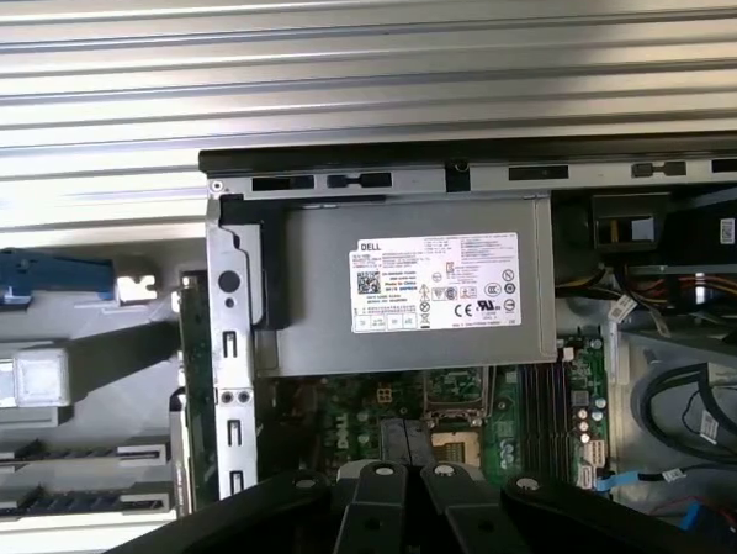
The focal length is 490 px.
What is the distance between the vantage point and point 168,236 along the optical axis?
1.233ft

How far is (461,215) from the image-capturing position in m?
0.224

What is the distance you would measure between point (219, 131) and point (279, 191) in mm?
196

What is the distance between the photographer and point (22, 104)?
378mm

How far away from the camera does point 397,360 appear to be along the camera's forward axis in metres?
0.224

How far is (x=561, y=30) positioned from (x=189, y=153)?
0.998 ft

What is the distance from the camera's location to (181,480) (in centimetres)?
29.9

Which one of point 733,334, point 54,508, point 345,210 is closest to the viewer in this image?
point 345,210

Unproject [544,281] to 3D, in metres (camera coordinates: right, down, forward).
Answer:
(0.081, 0.002, 0.224)

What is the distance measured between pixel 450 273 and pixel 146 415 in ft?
0.900

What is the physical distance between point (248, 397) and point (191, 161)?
23.6 cm

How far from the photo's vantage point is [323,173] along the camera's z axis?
8.40 inches

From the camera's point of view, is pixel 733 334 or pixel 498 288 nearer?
pixel 498 288

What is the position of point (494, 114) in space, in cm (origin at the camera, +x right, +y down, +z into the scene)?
(9.8, -12.6, 37.7)

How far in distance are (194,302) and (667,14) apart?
1.360 ft

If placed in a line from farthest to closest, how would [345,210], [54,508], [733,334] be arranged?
[54,508] > [733,334] > [345,210]

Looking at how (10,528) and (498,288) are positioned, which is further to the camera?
(10,528)

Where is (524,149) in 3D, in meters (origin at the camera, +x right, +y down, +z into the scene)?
(0.068, -0.055, 0.213)

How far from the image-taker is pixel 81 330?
368mm

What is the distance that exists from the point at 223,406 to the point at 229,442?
0.051ft

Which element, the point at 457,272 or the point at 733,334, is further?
the point at 733,334

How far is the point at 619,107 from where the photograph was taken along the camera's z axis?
0.377 metres

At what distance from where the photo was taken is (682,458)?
379 mm
